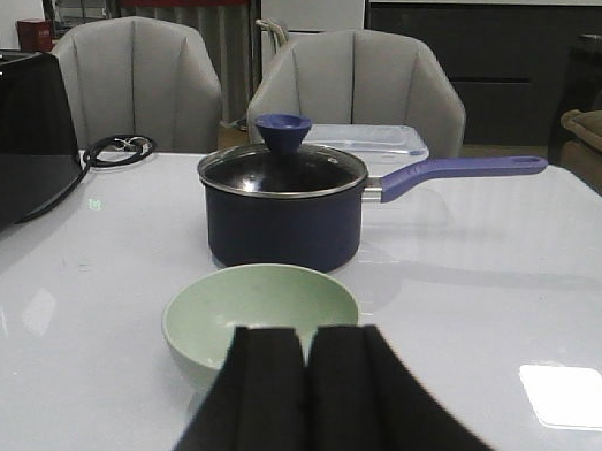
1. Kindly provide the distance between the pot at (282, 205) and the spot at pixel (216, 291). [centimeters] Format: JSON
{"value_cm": 10.5}
